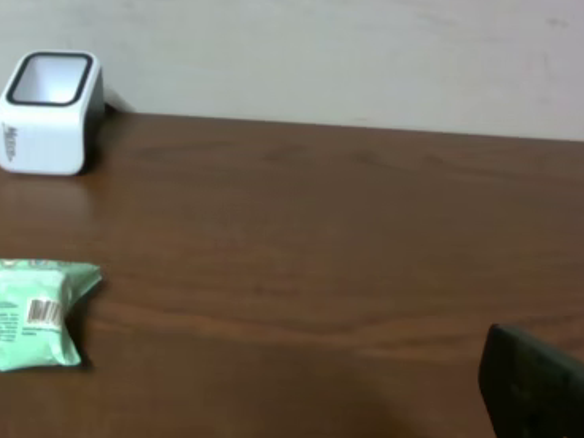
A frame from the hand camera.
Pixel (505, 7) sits fifty-seven centimetres from the camera.
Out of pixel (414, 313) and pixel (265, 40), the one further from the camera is pixel (265, 40).
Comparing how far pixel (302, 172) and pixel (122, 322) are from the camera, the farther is pixel (302, 172).
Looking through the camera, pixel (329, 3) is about fifty-six centimetres away.
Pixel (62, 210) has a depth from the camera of forty-two centimetres.
